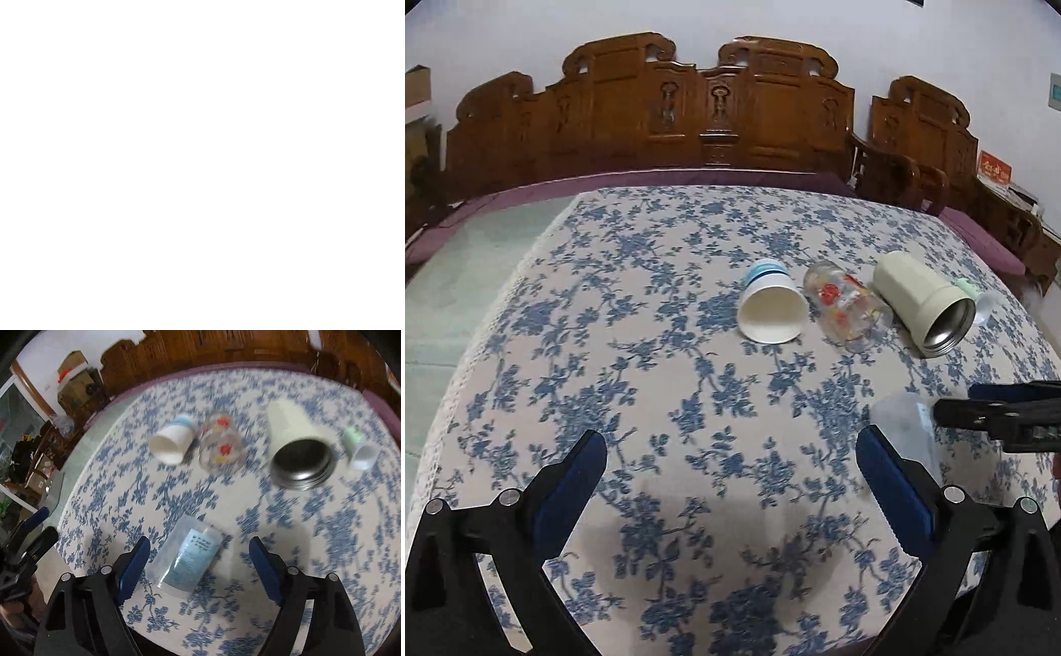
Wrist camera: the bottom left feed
the plastic cup located at (184, 562)-the surface at (271, 415) closer to camera: plastic cup located at (184, 562)
camera range gap the surface at (261, 514) over the surface at (225, 589) (centimetres): 2.9
Euclidean the plastic cup located at (184, 562)–the surface at (129, 445) (centimetres): 34.9
